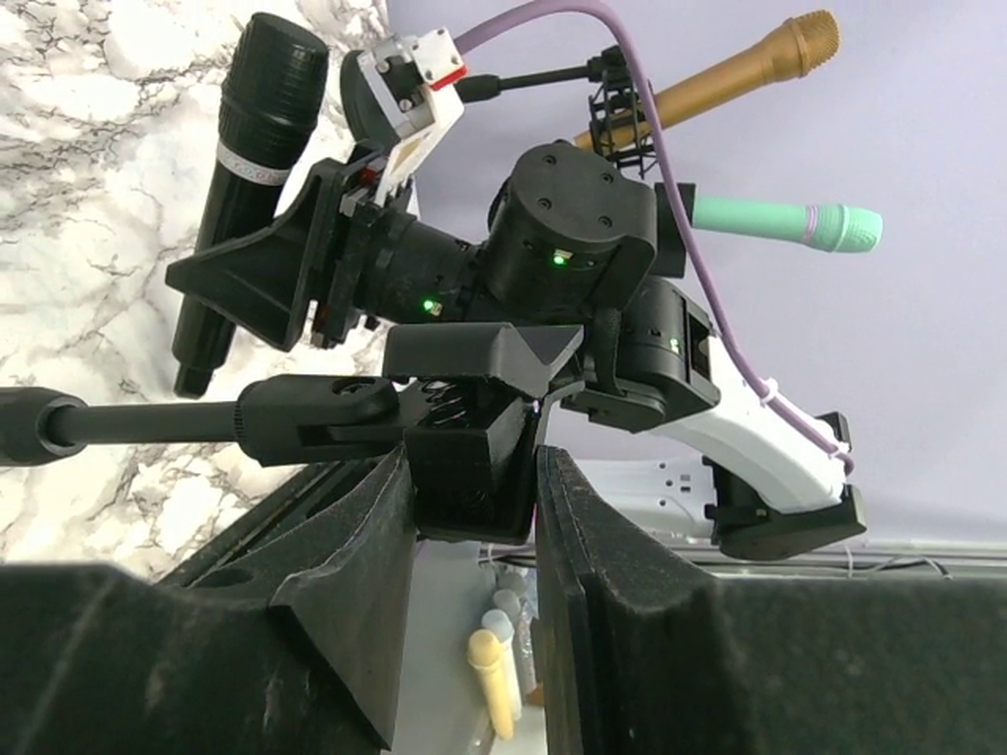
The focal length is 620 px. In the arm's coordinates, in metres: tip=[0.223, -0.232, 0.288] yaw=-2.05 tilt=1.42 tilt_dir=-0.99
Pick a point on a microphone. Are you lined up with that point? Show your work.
Microphone: pixel (274, 85)
Spot straight below the gripper: (481, 462)
Error right in the picture: about 0.067 m, after correcting for the viewing angle (in raw pixels, the point is left of the landing spot)
Error up in the picture: about 0.175 m
Picture right, in the arm's axes = (cos(yaw), sin(yaw)) = (cos(-2.05), sin(-2.05)) = (-0.461, -0.887)
Picture up, in the arm's axes = (-sin(yaw), cos(yaw)) = (0.887, -0.461)
Move = error right * picture right + error up * picture up = 0.067 * (-0.461, -0.887) + 0.175 * (0.887, -0.461) = (0.124, -0.140) m
New position = tip + move = (0.223, -0.232) + (0.124, -0.140) = (0.347, -0.372) m
Distance to move = sqrt(0.124^2 + (-0.140)^2) = 0.187 m
Lined up (within 0.02 m)? 0.187 >= 0.02, so no
